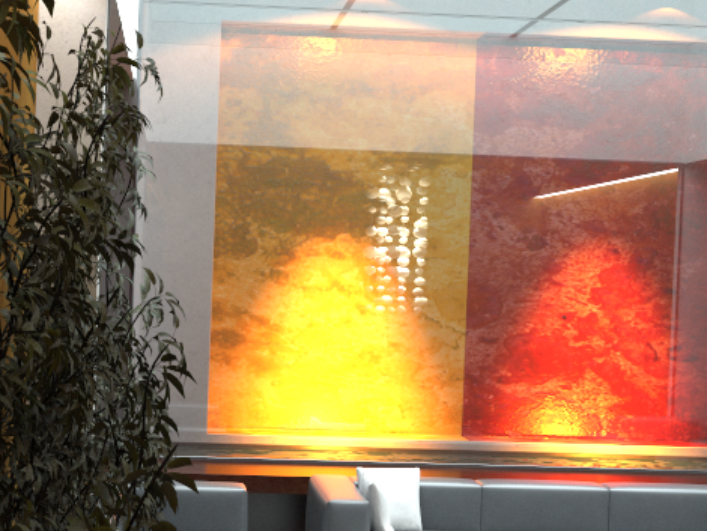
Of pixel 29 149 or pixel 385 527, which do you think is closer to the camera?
pixel 29 149

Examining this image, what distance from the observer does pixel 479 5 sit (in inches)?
351

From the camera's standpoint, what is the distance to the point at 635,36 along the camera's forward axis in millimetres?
9065

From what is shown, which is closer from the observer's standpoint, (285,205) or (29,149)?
(29,149)

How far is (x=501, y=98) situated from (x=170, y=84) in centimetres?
218

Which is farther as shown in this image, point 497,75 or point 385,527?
point 497,75

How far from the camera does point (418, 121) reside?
8869 mm

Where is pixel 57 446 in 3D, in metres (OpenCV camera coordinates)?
(-0.67, 0.41, 2.97)

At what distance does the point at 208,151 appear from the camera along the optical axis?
28.5ft

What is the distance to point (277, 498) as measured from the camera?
8.27 m

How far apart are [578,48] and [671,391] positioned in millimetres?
2364

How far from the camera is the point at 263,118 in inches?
344

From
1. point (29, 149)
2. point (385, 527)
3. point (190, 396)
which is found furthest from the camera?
point (190, 396)

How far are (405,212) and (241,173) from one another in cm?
111

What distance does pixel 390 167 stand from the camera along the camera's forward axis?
884 centimetres

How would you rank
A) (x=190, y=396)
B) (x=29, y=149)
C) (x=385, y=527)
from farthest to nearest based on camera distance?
(x=190, y=396), (x=385, y=527), (x=29, y=149)

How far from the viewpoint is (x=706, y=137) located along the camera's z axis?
29.9 feet

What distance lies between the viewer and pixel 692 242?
29.9 feet

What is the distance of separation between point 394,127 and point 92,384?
6.02m

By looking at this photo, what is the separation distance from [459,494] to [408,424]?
1.13m

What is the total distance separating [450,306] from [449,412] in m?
0.71

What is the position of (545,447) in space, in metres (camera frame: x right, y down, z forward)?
(1.27, 1.21, 8.97)

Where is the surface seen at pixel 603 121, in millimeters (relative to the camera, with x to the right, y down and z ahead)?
(1648, -952, 9029)
